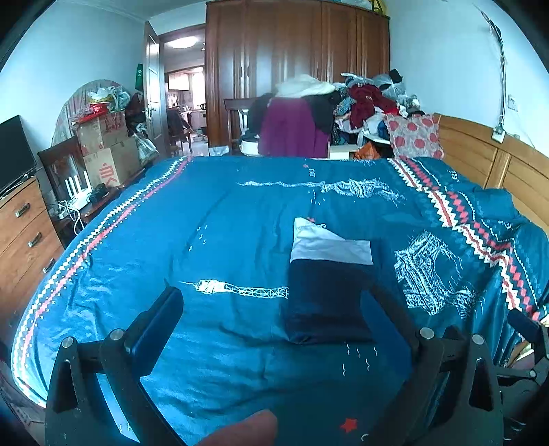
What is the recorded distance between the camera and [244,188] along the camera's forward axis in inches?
35.53

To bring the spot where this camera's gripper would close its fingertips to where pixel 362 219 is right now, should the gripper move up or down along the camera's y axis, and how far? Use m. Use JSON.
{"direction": "up", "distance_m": 0.068}

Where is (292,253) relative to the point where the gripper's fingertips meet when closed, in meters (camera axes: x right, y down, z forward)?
(0.047, 0.030, 0.407)

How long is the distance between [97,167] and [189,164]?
0.90 meters

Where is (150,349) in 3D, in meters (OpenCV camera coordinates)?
(-0.054, 0.053, 0.069)

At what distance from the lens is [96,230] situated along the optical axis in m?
0.56

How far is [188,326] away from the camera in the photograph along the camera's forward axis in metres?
0.35

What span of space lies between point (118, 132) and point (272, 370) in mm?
1972

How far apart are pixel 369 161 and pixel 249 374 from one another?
1.38m

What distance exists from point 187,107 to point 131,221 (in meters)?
6.23

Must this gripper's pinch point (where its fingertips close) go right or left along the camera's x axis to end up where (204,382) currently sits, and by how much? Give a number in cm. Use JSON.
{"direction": "left", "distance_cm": 11.3}

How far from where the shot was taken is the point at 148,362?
0.07 meters

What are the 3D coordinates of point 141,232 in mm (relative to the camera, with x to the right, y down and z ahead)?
(-436, 14, 598)

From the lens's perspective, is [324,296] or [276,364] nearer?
[276,364]

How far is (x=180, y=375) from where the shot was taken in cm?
26.5

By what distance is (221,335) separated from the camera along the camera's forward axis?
34.2cm

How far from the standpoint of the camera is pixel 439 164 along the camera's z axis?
0.94 m

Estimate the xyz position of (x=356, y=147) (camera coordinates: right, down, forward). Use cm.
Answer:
(68.7, -67.9, 157.1)

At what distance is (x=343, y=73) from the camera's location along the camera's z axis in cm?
165.2

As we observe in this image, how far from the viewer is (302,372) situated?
0.29 m

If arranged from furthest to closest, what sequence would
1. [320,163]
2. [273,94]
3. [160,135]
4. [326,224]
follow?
[160,135] > [273,94] > [320,163] > [326,224]

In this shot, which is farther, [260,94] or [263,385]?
[260,94]

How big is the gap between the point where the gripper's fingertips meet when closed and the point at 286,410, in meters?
0.27

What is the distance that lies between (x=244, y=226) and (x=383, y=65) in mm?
2380

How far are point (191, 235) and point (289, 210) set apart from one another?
34.5 centimetres

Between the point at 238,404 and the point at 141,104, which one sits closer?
the point at 238,404

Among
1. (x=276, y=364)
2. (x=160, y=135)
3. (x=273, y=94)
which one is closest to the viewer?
(x=276, y=364)
